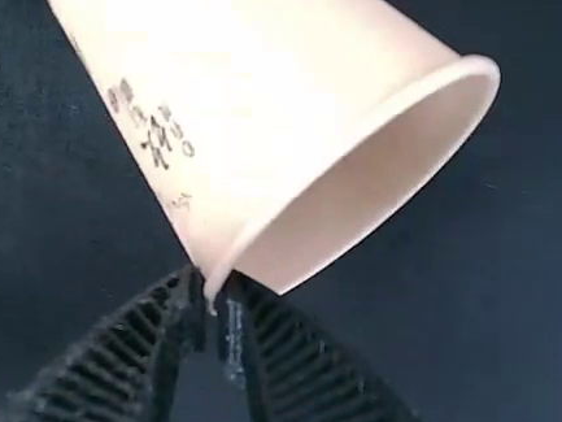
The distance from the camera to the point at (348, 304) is 25.6 cm.
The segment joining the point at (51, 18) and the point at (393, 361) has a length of 20.1 cm.
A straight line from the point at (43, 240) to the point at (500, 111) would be 18.2 cm long.
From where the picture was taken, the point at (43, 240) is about 22.4 cm away.
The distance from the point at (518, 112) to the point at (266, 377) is 17.3 cm.
